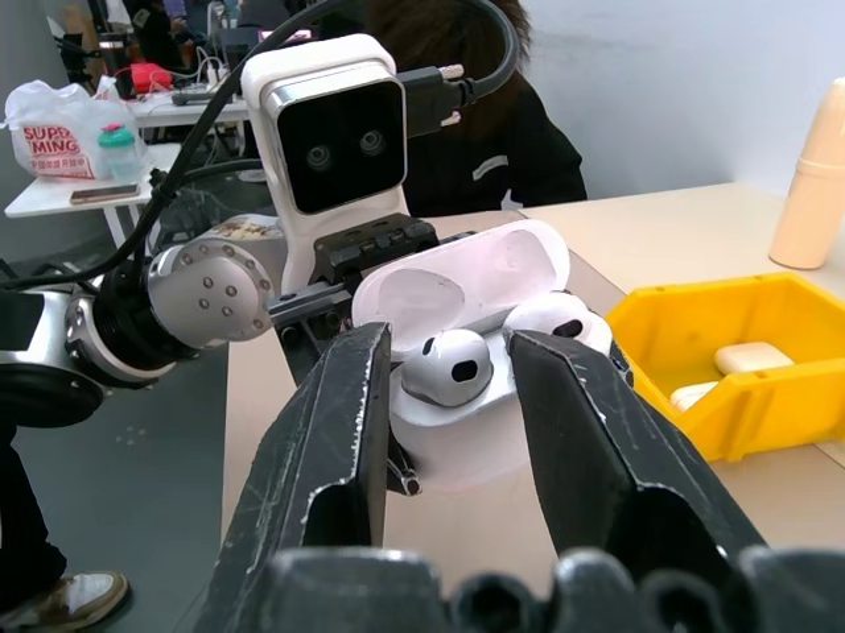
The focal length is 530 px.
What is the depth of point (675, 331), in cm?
39.6
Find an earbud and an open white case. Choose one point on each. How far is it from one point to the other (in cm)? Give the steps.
Earbud: pixel (446, 367), depth ≈ 10.6 cm
Open white case: pixel (462, 446), depth ≈ 11.1 cm
Difference in the image plane ≈ 1.8 cm
Depth difference = 11.1 - 10.6 = 0.5 cm
Total distance = √(difference in the image plane² + depth difference²) = √(1.8² + 0.5²) = 1.9 cm
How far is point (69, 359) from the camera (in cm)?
27.5
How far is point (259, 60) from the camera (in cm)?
15.7
